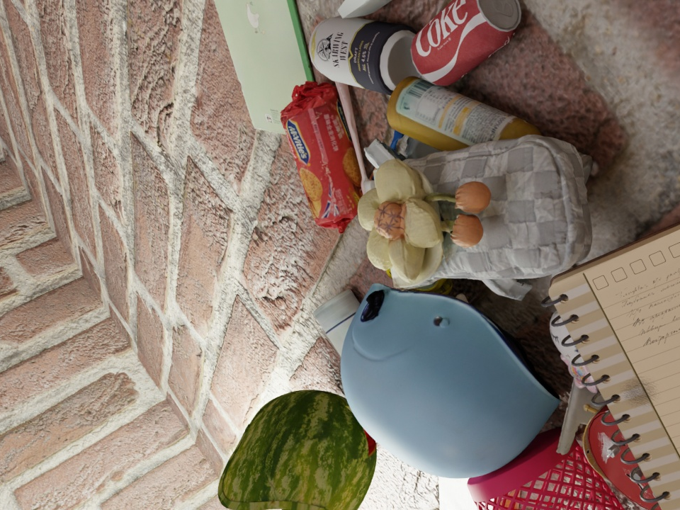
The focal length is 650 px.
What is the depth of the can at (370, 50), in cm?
63.7
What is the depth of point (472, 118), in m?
0.540
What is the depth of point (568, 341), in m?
0.585
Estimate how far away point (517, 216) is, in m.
0.444
